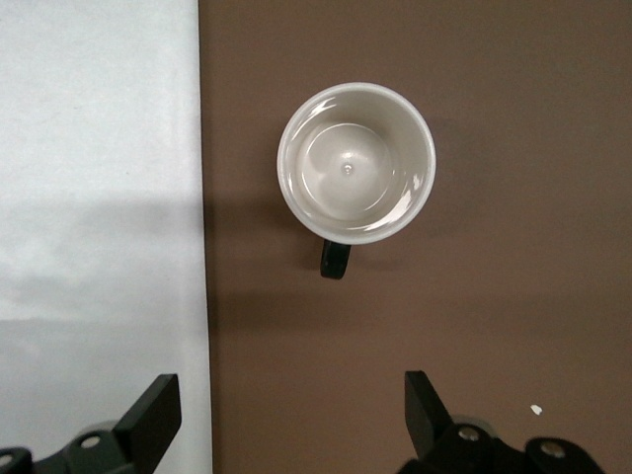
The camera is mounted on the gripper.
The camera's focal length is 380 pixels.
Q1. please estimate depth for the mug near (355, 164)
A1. 30.8 centimetres

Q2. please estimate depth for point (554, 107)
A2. 30.4 centimetres

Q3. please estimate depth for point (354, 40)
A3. 30.1 centimetres

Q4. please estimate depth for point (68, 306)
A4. 33.7 centimetres

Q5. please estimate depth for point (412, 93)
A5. 30.6 centimetres

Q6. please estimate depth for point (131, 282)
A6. 33.2 centimetres

